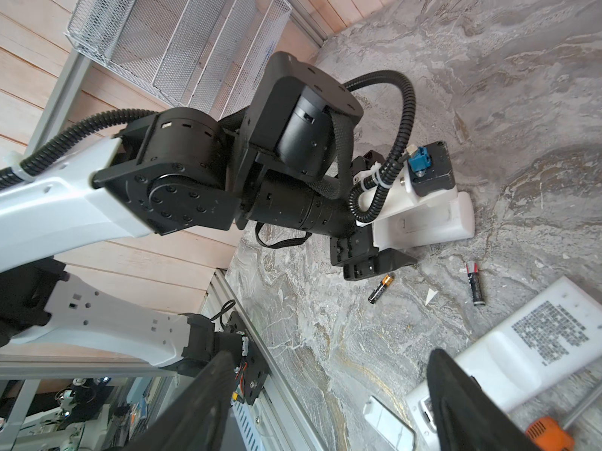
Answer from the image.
[request] Measure the sideways offset of the loose batteries seen at (475,283) from the jaws.
A) right by 149 mm B) left by 149 mm
[reply] A
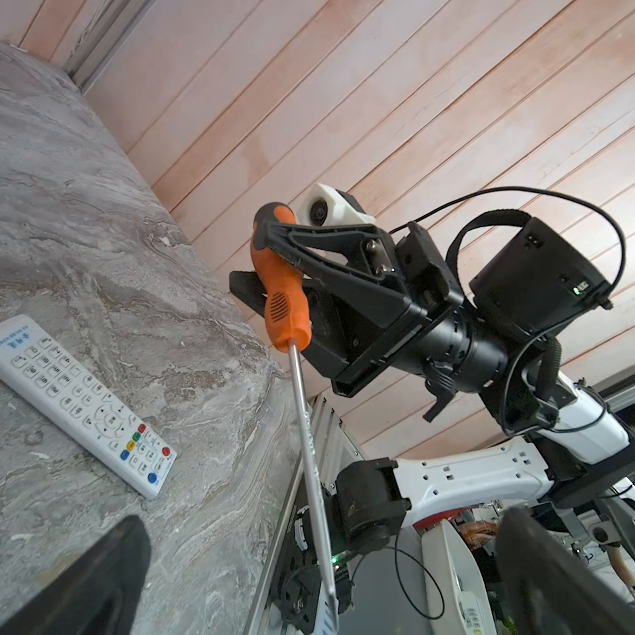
[request] Measure the sideways offset of the screwdriver seen at (283,308) from the jaws. Measure in mm. Roughly is fine.
[reply] Left by 16 mm
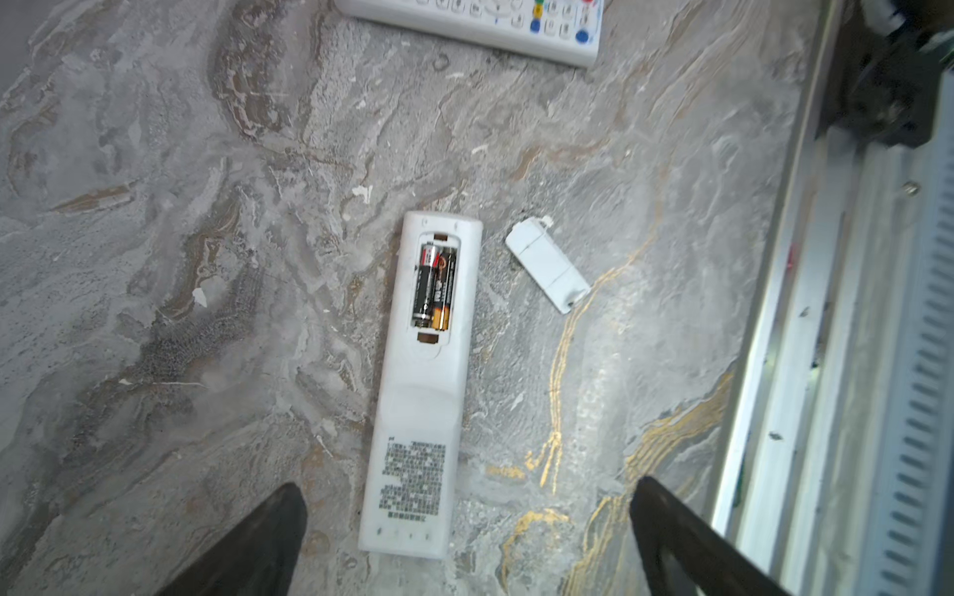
[request] Measure the sideways offset of the white remote control from the jaws.
A) left by 24 mm B) right by 24 mm
[reply] A
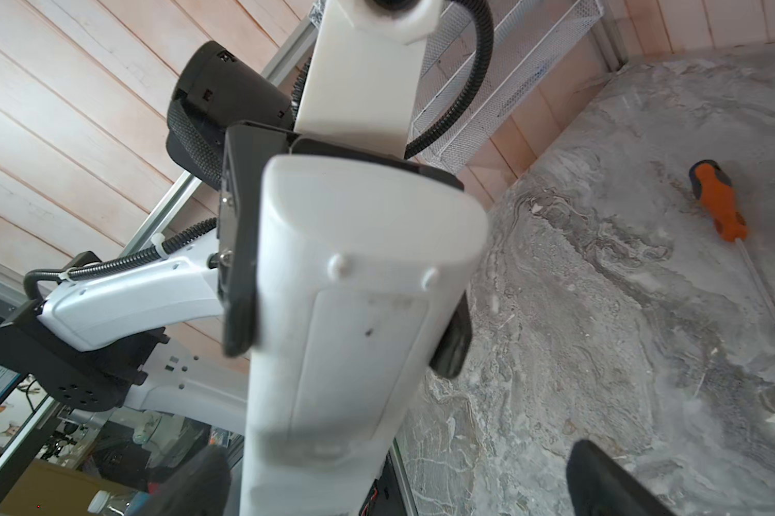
[request] Measure the sideways offset of the orange-and-black screwdriver seen at (721,203) from the jaws.
A) left by 345 mm B) right by 345 mm
[reply] B
